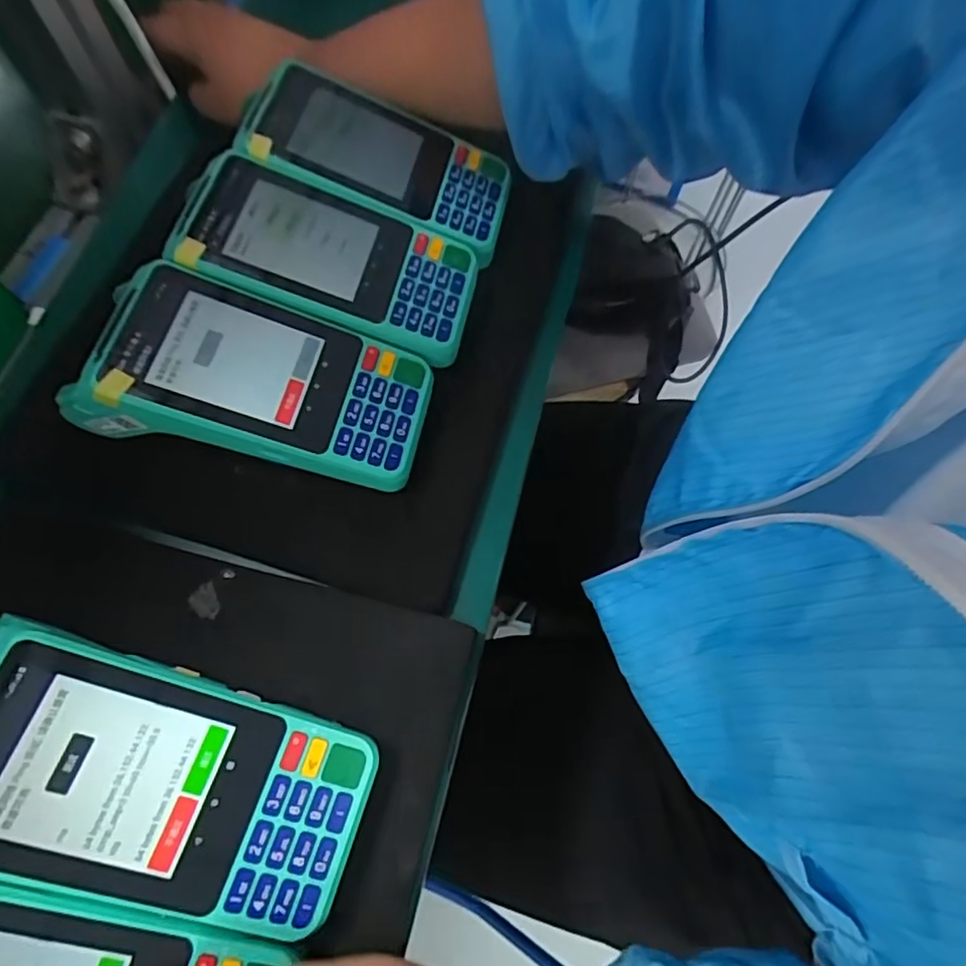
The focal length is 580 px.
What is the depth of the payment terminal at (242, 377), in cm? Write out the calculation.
Endpoints: (97, 339), (417, 445)
Real size: about 17.1 cm
Apparent size = sqrt((417 - 97)^2 + (445 - 339)^2) = 337 px
Distance = focal length * real size / apparent size = 580 * 17.1 / 337 = 29.4 cm
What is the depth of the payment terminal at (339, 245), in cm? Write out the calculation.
Endpoints: (186, 201), (467, 315)
Real size: about 16.5 cm
Apparent size = sqrt((467 - 186)^2 + (315 - 201)^2) = 303 px
Distance = focal length * real size / apparent size = 580 * 16.5 / 303 = 31.6 cm
